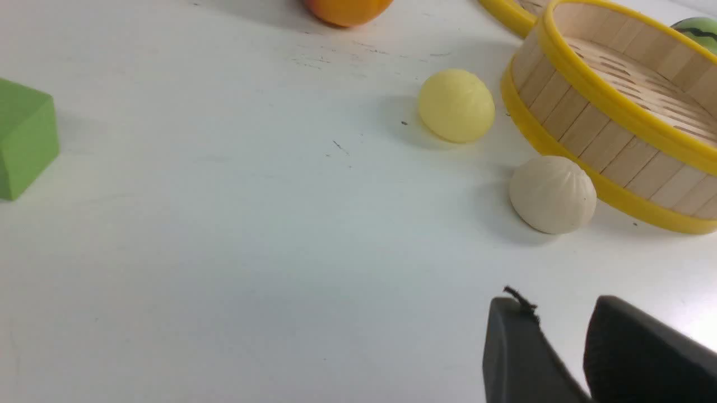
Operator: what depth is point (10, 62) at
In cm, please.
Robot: Roughly 26.0 centimetres.
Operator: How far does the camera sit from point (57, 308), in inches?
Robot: Somewhere near 7.3 inches.
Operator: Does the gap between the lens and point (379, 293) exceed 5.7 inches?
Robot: yes
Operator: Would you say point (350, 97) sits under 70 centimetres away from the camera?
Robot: yes
